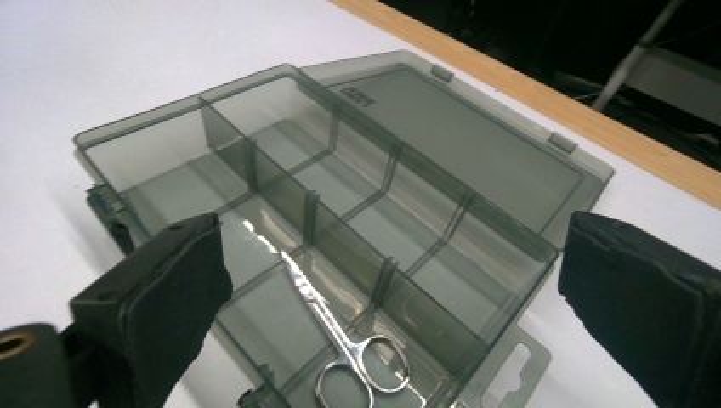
viewer distance to the box at 254,162	19.6 cm.
viewer distance to the spot at 247,114	23.7 cm.
viewer distance to the spot at 330,67	28.2 cm.
viewer distance to the spot at 664,104	152.3 cm.
viewer distance to the spot at 403,94	30.2 cm.
viewer distance to the spot at 187,167	22.4 cm.
viewer distance to the spot at 425,235	21.5 cm.
the spot at 220,124 distance from lens	20.2 cm.
